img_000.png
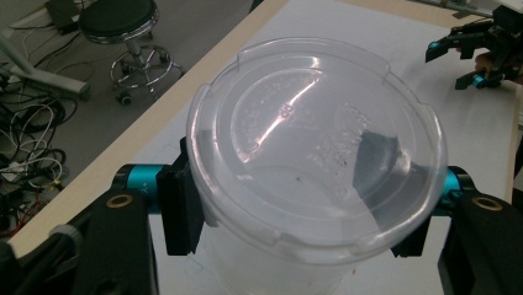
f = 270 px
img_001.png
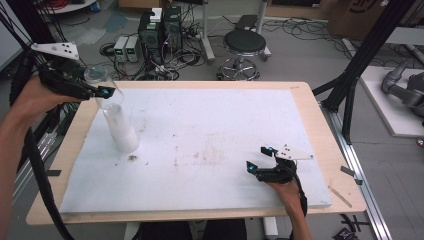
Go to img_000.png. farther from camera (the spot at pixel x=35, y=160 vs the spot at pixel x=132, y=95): spot at pixel x=132, y=95
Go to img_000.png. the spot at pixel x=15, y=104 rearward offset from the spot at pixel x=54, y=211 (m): 1.0
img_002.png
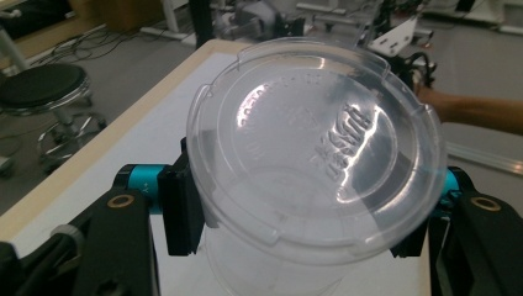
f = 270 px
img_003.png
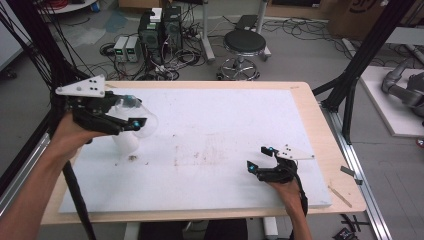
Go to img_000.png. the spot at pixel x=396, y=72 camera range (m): 0.5
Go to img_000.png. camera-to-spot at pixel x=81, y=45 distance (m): 1.7
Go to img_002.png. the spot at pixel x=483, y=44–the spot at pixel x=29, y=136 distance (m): 3.0
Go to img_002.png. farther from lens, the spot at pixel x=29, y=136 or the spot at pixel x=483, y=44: spot at pixel x=483, y=44
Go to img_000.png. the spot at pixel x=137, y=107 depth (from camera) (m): 1.4
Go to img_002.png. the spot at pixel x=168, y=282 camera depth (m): 0.3
